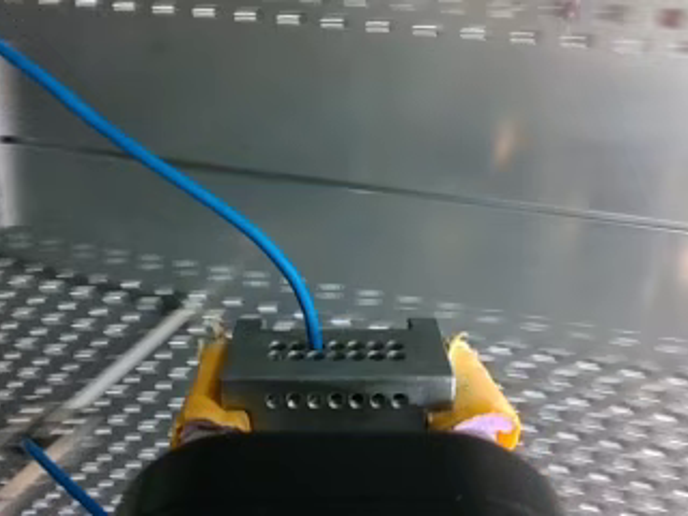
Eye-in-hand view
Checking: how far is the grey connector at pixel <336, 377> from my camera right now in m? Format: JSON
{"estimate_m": 0.112}
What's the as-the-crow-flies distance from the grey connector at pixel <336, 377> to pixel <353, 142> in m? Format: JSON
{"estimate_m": 0.200}
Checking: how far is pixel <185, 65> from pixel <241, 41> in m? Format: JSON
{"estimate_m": 0.030}
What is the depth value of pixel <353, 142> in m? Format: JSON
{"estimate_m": 0.297}
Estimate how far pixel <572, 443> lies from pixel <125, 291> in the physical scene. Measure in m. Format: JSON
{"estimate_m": 0.247}
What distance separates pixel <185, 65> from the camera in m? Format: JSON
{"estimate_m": 0.303}
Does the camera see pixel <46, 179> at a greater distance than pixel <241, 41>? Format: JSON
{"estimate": true}
